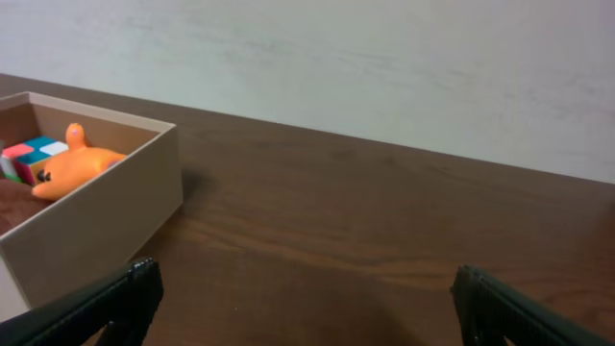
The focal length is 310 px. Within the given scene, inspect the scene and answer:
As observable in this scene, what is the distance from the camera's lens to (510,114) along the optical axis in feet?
1.83

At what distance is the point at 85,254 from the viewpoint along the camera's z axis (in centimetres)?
24.1

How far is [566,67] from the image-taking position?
0.51 metres

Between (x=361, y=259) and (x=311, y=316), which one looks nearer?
(x=311, y=316)

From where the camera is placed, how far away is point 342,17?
518mm

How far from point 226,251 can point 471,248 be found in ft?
0.95

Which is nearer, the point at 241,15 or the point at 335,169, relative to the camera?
the point at 335,169

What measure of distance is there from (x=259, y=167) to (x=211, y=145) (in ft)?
0.33

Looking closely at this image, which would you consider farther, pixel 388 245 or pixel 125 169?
pixel 388 245

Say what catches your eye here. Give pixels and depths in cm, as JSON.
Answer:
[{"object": "container", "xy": [106, 216], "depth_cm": 25.4}, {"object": "orange-yellow toy", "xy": [83, 167], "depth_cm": 26.4}, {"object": "cube", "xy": [28, 153], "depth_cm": 33.4}]

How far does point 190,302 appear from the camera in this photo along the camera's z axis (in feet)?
0.88

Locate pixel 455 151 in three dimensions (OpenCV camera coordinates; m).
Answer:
(0.296, -0.040, 0.607)

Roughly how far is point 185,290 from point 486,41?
564 millimetres

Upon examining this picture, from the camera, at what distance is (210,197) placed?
393 mm

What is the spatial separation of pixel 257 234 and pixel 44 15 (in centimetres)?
61.4

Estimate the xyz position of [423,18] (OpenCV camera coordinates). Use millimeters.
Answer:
(192, -248, 502)

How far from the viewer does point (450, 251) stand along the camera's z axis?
36.8 cm

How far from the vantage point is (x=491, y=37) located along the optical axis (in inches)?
19.77
